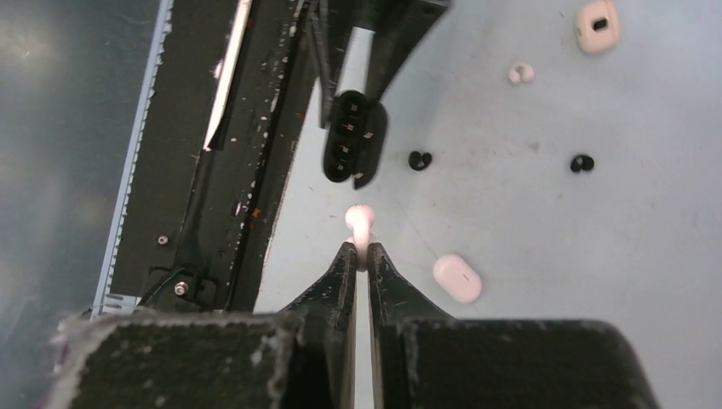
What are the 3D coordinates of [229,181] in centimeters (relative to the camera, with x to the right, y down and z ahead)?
(-14.3, -2.5, 38.9)

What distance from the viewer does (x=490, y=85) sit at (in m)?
0.42

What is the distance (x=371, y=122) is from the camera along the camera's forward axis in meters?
0.26

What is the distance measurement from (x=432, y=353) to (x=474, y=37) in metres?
0.44

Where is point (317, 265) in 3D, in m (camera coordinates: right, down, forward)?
(-0.054, 0.069, 0.418)

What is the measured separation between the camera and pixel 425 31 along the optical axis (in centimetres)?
21.4

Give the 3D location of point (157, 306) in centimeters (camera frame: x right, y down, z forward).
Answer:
(-22.1, 10.9, 39.1)

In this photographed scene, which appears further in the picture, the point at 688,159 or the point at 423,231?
the point at 688,159

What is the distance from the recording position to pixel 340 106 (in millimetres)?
255

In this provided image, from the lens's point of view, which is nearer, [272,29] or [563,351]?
[563,351]

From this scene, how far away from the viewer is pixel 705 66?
0.45 meters

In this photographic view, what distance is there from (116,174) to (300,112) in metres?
0.20

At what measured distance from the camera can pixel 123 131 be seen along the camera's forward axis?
366mm

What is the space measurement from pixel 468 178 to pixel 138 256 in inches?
14.69

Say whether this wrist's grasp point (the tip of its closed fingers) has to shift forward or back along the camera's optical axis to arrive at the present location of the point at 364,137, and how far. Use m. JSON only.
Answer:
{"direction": "forward", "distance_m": 0.110}

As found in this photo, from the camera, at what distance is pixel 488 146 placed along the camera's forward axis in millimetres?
428

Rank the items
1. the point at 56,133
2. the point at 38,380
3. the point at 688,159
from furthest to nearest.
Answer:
the point at 688,159, the point at 38,380, the point at 56,133

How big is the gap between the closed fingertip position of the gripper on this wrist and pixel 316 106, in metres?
0.28

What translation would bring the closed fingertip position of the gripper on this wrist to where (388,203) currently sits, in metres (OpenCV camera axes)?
(0.029, -0.020, 0.271)

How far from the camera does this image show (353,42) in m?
0.38

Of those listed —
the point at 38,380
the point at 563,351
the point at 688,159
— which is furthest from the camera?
the point at 688,159

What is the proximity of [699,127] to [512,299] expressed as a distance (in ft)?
1.07

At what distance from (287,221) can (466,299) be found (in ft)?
0.74

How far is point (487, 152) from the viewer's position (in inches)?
16.86

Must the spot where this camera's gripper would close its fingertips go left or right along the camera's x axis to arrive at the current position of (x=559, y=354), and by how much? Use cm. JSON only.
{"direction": "right", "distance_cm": 1.8}

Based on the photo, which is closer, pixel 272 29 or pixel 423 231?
pixel 272 29

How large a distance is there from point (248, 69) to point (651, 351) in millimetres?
635
